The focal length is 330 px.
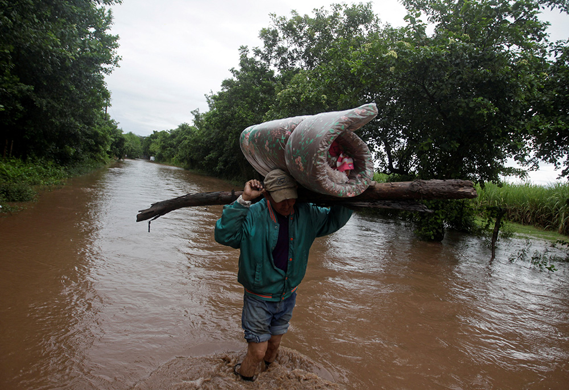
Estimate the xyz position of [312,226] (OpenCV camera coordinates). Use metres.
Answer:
(0.21, 0.23, 2.47)

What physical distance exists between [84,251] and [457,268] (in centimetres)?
634

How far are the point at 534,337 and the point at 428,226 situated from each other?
14.6 ft

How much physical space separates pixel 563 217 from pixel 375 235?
20.1 feet

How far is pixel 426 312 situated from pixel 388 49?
5.16m

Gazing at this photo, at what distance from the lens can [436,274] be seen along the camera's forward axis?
18.6 feet

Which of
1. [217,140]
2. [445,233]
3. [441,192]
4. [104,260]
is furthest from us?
[217,140]

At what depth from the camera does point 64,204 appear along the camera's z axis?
8.66m

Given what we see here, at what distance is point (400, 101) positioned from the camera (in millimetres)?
8078

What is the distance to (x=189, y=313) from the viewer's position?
3508 mm

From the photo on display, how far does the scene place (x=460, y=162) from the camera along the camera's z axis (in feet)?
25.1

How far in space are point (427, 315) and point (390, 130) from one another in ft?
21.0

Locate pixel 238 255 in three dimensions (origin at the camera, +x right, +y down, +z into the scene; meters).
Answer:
(-0.79, 1.03, 5.67)

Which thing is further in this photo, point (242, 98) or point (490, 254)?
point (242, 98)

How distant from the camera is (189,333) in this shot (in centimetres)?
313

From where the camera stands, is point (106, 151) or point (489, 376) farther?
point (106, 151)

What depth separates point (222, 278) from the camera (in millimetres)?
4617

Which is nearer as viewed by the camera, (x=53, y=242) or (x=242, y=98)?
(x=53, y=242)

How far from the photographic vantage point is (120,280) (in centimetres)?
411

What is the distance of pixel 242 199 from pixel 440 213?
6745 millimetres

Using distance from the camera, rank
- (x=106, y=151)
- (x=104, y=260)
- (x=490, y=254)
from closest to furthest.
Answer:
(x=104, y=260), (x=490, y=254), (x=106, y=151)

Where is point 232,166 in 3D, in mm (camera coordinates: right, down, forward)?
(-4481, -2449, 28531)

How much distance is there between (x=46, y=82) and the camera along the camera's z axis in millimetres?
10656
